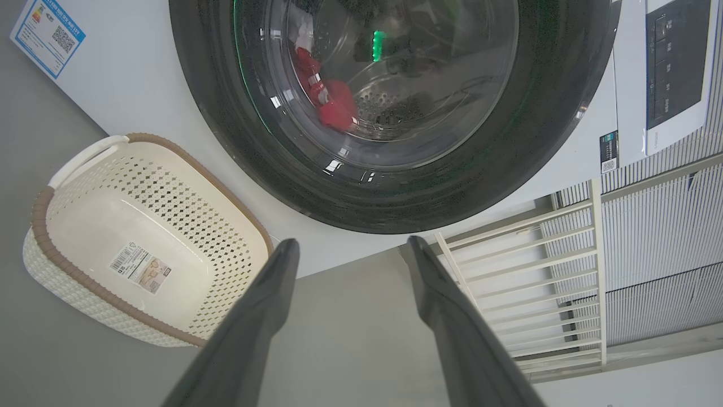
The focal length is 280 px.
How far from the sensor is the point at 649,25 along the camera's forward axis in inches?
11.21

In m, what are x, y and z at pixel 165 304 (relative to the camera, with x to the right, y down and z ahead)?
(-0.324, 0.145, 0.450)

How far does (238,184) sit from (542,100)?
47.0 cm

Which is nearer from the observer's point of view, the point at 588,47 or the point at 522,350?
the point at 588,47

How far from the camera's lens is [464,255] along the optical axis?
167.1 cm

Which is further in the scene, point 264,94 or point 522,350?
point 522,350

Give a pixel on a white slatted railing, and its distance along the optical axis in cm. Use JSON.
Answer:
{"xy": [536, 265], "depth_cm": 160.2}

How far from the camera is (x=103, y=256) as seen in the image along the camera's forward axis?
39.1 cm

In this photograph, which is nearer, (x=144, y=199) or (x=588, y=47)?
(x=588, y=47)

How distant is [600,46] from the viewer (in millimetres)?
279

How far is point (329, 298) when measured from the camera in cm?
88.6

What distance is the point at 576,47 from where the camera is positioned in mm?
291

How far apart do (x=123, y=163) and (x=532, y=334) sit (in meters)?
2.46

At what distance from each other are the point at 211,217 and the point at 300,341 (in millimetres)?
399

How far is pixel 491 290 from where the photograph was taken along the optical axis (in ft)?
5.88

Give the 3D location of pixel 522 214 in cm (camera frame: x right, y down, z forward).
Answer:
(85.9, -1.2, 146.5)

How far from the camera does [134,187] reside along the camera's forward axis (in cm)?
43.1

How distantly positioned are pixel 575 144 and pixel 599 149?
0.03 meters
